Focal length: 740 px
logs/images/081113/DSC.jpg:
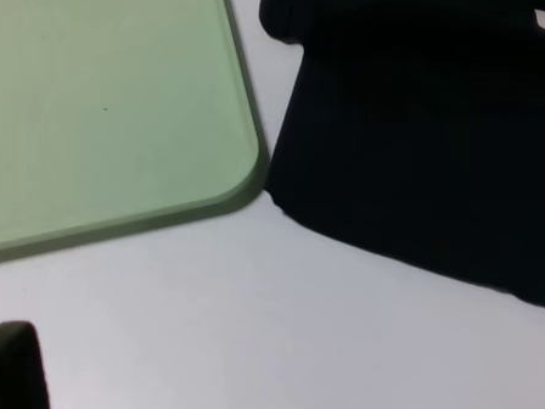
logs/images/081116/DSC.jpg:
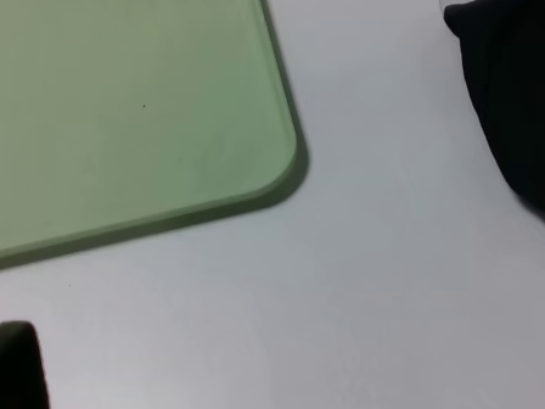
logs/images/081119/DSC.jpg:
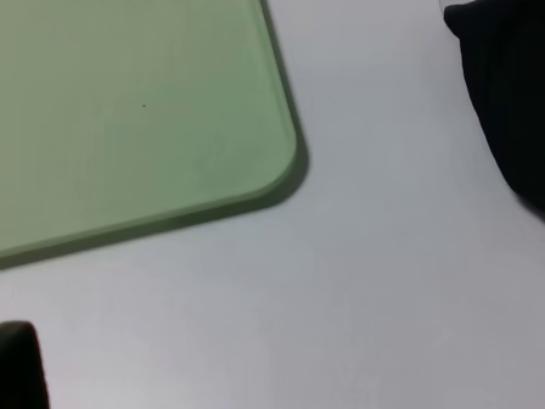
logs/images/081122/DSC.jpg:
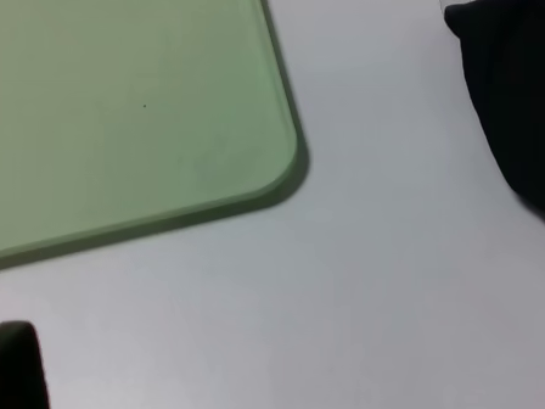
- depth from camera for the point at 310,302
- 378 mm
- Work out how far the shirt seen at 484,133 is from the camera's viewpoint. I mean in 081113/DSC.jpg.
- 411 mm
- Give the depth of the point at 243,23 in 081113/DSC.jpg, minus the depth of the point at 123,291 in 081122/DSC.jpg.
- 67 mm
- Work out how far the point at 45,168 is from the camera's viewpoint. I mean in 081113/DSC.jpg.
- 414 mm
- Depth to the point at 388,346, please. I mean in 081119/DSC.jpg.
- 365 mm
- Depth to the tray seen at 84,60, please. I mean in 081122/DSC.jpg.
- 447 mm
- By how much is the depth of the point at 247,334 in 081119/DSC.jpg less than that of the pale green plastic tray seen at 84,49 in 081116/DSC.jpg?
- 77 mm
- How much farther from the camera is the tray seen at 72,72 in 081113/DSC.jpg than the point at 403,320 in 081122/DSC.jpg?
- 72 mm
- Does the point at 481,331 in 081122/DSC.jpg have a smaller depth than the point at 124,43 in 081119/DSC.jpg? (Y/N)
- Y
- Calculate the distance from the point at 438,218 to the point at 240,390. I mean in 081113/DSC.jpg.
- 137 mm
